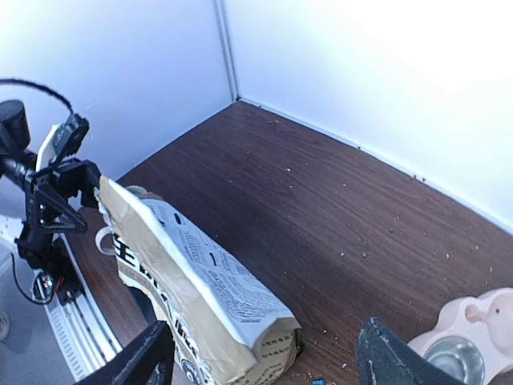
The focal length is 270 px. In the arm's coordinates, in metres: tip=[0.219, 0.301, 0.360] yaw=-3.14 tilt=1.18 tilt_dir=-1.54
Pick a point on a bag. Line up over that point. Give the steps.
Bag: pixel (199, 289)
Going straight down, the gripper lands: below the picture
Error right in the picture: about -0.051 m
Error up in the picture: about 0.052 m
Picture right, in the arm's axes = (cos(yaw), sin(yaw)) = (cos(-3.14), sin(-3.14)) = (-1.000, -0.002)
Picture up, in the arm's axes = (-sin(yaw), cos(yaw)) = (0.002, -1.000)
Move = error right * picture right + error up * picture up = -0.051 * (-1.000, -0.002) + 0.052 * (0.002, -1.000) = (0.051, -0.052) m
New position = tip + move = (0.219, 0.301) + (0.051, -0.052) = (0.270, 0.249) m
Length of the move = sqrt(0.051^2 + (-0.052)^2) = 0.073 m
Lined up before moving (within 0.02 m)? 0.073 >= 0.02, so no
